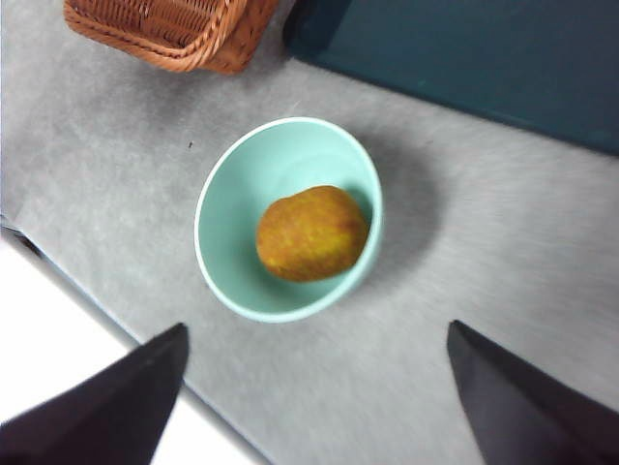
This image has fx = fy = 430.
What depth does the camera see the dark teal slab at [464, 59] at (centimetres)? Digits only.

28.5

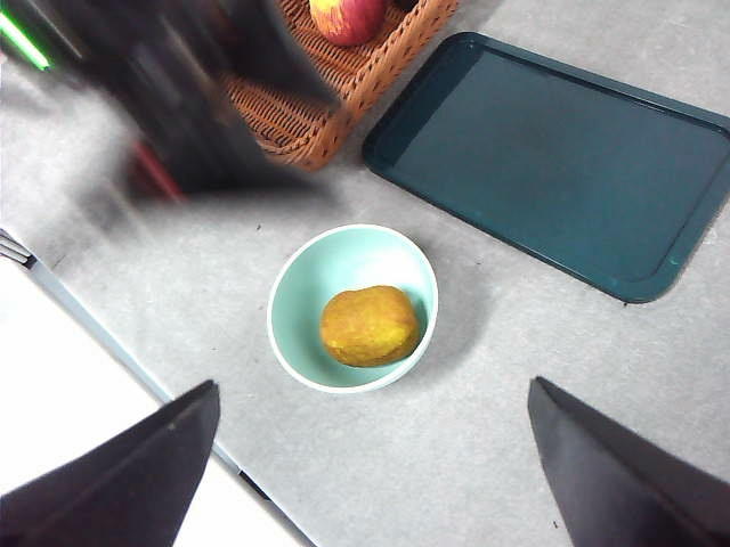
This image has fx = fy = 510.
What depth does the camera see the brown fruit at [370, 327] at (centimetres)? Digits only.

34.6

